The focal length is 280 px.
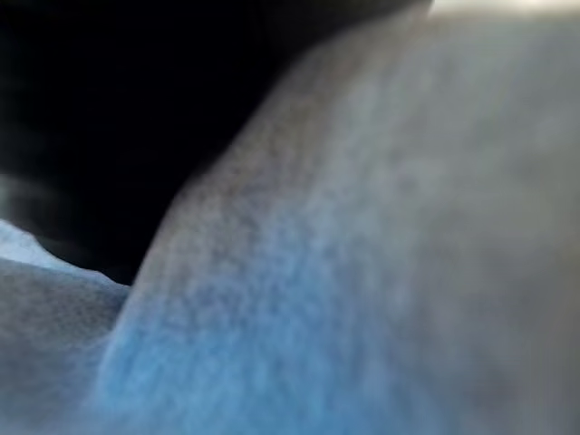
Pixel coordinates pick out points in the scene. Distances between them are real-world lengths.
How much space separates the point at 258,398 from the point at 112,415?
2.6 cm

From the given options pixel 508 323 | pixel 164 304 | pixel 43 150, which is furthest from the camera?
pixel 43 150

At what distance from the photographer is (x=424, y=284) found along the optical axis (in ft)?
0.147

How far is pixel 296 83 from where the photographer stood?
0.069 metres

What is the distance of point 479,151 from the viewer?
4.1 cm

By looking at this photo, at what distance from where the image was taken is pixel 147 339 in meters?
0.051

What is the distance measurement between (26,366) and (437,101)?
8.3cm

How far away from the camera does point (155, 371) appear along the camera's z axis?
4.7 centimetres

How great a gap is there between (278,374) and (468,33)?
0.053 metres

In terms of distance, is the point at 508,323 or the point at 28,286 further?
the point at 28,286

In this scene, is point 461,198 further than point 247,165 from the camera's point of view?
No

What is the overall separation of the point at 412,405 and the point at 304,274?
20mm

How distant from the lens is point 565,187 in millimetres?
31

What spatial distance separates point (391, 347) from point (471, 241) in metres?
0.017

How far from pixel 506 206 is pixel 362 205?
0.018 metres

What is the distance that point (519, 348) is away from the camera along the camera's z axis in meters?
0.030

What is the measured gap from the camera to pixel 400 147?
1.78 inches

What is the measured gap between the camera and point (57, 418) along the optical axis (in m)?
0.048

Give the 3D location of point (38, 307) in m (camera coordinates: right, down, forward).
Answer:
(-0.054, 0.017, 0.065)

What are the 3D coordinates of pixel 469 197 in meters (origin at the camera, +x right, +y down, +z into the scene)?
(0.027, -0.005, 0.040)

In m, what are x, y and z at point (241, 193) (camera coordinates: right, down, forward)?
(-0.008, -0.009, 0.065)

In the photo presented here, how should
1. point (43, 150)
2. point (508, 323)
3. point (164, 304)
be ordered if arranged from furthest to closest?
point (43, 150) → point (164, 304) → point (508, 323)

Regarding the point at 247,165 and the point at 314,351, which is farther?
the point at 247,165
